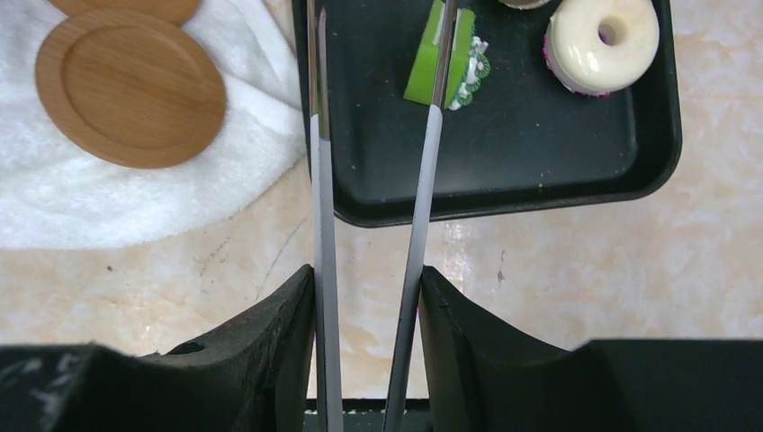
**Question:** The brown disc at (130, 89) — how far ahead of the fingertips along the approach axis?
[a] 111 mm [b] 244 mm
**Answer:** a

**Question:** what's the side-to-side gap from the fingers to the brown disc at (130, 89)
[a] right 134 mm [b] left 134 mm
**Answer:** b

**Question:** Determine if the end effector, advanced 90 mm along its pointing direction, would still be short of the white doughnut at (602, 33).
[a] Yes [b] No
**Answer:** a

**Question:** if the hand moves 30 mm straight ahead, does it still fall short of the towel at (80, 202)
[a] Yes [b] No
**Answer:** a

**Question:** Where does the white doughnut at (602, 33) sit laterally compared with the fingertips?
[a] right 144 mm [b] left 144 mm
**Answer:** a

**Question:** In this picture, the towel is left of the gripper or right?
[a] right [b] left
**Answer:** b

